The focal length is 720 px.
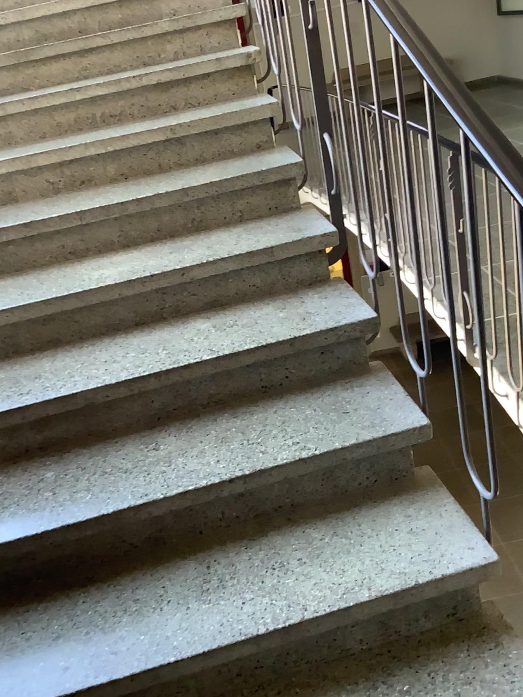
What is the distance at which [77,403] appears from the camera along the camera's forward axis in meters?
1.83

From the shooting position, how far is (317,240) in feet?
6.99

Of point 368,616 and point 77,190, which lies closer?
point 368,616

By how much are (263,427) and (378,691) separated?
63 cm

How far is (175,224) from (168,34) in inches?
42.7

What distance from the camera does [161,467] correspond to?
5.57 feet

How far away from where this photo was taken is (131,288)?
2.05m

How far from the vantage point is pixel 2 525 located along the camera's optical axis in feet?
5.29

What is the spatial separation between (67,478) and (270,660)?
0.63m

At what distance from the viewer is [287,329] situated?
1894 millimetres

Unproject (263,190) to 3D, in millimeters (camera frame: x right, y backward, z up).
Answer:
(7, -2318, 512)

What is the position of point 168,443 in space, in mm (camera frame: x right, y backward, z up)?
(-229, -1794, -236)

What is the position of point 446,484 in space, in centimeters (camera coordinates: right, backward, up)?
(44, -173, -32)

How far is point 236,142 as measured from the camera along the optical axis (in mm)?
2533

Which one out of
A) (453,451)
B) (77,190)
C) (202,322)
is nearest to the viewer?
(453,451)

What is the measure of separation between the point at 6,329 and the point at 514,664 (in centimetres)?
151

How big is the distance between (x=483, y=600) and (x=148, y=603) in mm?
712

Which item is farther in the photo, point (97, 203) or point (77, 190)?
point (77, 190)

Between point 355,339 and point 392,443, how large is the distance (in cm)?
34

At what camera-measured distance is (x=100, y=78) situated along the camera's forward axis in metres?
2.77

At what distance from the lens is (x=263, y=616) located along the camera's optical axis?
146cm

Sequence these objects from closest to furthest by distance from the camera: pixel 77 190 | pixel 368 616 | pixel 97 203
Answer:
pixel 368 616, pixel 97 203, pixel 77 190

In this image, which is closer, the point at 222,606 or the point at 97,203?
the point at 222,606
